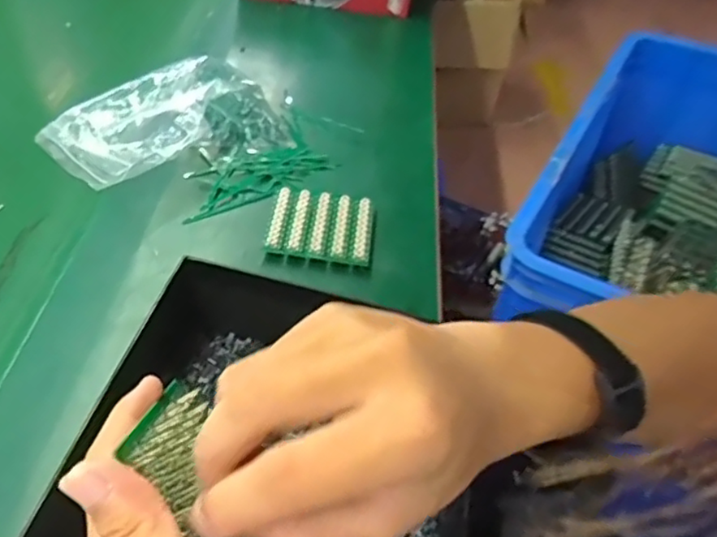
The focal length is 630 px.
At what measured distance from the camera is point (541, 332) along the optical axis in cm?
27.7

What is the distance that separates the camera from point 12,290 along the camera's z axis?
1.516 ft

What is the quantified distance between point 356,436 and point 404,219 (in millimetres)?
416

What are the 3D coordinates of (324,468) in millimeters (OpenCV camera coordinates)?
(-10, 56, 174)

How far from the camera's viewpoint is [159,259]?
495mm

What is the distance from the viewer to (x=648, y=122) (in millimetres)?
1066

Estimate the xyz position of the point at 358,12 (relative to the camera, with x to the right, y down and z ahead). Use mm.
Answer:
(-3, -350, 860)

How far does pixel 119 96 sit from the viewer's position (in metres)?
0.609

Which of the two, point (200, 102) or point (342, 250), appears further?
point (200, 102)

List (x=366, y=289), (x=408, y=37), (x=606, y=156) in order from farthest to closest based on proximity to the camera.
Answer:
1. (x=606, y=156)
2. (x=408, y=37)
3. (x=366, y=289)

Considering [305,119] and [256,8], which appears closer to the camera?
[305,119]

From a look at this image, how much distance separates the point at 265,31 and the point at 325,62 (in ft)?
0.321

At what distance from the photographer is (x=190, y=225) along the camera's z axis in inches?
20.62

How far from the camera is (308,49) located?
0.857 meters

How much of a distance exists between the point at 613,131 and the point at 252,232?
2.481 feet

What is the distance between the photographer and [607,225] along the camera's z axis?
3.016ft

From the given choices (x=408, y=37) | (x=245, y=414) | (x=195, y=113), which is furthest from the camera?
(x=408, y=37)

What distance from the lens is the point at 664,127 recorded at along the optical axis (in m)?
1.071

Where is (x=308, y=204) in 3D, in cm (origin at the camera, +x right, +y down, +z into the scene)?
(-4.5, -5.7, 54.7)

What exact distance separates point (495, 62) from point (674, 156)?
97.9 centimetres

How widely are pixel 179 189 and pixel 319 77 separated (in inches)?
14.27

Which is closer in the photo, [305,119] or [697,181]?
[305,119]

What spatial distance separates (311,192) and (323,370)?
0.389 meters
